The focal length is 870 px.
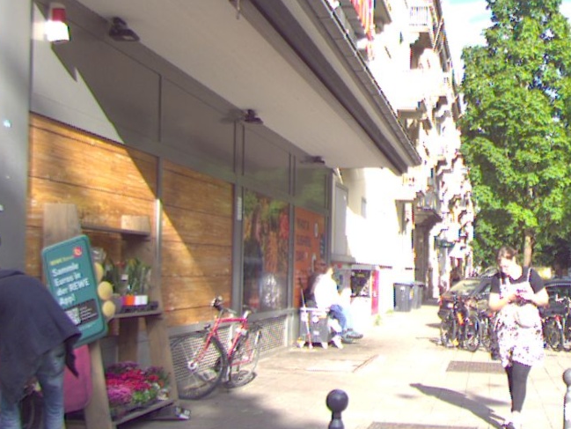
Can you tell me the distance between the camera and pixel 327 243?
60.2 feet

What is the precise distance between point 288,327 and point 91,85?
7841 millimetres

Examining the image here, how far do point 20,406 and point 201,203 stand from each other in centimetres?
519

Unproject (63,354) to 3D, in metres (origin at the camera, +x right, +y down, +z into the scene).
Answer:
(-1.36, 0.85, 5.67)

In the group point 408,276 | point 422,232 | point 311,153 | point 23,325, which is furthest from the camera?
point 422,232

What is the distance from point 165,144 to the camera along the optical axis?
9.56m

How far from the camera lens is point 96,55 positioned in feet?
26.3

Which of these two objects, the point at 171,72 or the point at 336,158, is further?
the point at 336,158

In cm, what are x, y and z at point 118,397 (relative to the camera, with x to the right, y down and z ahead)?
(-128, 138, 700)

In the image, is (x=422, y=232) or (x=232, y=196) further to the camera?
(x=422, y=232)

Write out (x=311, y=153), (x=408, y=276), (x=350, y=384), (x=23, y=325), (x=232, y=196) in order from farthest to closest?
(x=408, y=276)
(x=311, y=153)
(x=232, y=196)
(x=350, y=384)
(x=23, y=325)

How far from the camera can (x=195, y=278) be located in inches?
416

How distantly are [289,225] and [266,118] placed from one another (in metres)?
2.45

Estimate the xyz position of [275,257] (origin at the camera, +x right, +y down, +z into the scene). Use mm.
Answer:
(-128, 671, 14170)

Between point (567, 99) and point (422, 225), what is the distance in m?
12.9

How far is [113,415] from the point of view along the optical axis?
22.8ft

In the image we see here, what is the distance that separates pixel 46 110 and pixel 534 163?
85.2ft

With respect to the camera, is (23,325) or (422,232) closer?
(23,325)

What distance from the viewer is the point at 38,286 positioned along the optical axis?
567cm

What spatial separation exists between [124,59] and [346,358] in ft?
20.8

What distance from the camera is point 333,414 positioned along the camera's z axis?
8.28 meters

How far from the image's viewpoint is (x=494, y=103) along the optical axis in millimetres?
29375

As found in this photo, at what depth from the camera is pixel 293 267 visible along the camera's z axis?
1534 centimetres
